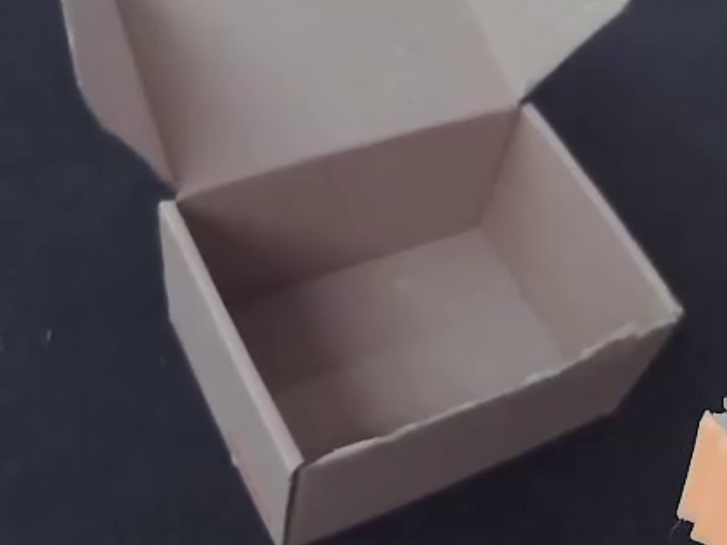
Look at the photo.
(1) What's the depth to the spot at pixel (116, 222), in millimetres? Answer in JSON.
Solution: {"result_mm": 471}
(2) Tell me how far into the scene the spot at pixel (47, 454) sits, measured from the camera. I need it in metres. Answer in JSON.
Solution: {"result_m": 0.391}
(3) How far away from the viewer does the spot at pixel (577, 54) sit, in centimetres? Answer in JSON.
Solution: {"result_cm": 60.0}
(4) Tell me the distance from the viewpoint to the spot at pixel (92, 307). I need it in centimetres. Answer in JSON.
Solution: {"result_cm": 43.9}
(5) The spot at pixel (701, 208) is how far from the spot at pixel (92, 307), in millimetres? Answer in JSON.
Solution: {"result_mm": 345}
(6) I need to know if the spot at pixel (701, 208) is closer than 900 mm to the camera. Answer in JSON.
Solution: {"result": true}
